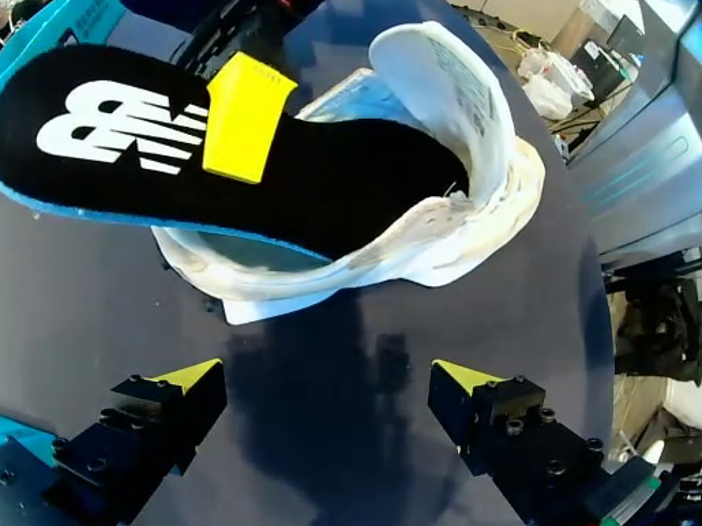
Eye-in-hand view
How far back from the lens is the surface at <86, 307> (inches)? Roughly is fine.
Around 7 in.

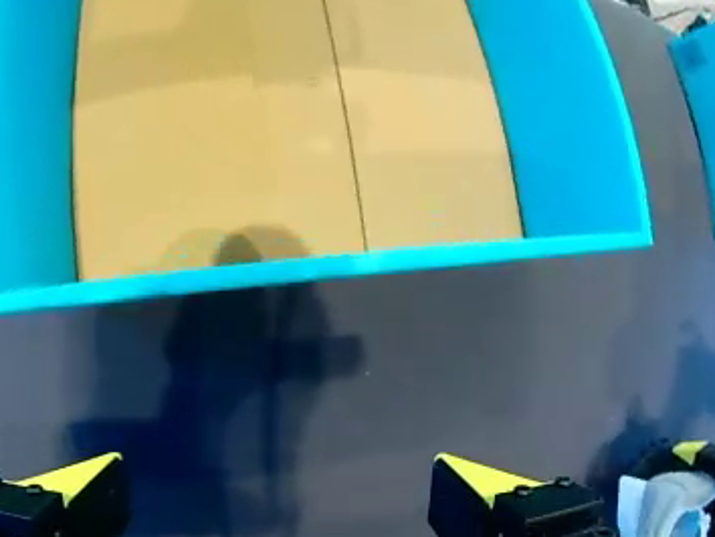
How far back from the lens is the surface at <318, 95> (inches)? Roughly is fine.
Around 12 in.

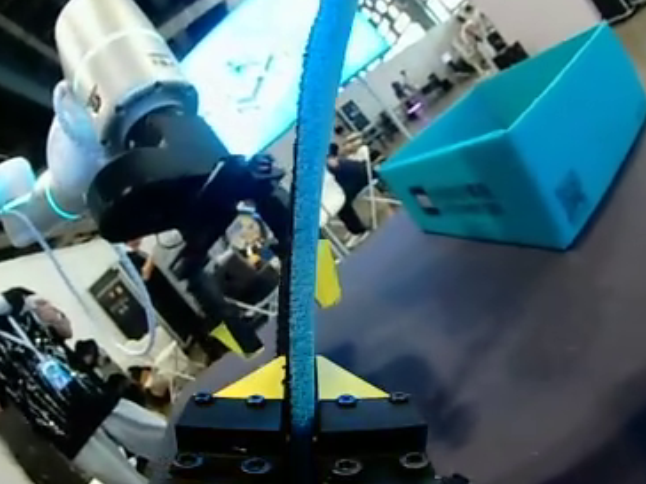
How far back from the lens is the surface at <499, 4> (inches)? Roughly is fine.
Around 177 in.

